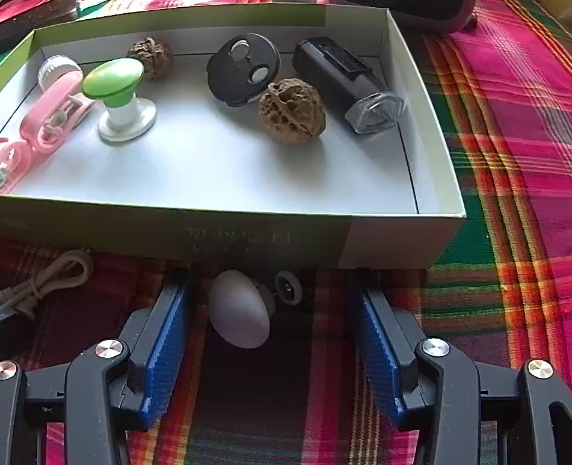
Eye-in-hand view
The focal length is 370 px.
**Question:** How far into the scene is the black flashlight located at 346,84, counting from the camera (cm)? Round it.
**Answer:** roughly 16 cm

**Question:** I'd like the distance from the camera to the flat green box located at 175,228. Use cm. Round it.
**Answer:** roughly 11 cm

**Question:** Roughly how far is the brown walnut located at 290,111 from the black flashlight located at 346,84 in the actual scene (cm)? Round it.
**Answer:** roughly 4 cm

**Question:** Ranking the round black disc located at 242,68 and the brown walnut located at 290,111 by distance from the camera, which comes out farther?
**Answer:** the round black disc

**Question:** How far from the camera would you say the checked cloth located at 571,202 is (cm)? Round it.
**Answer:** roughly 15 cm

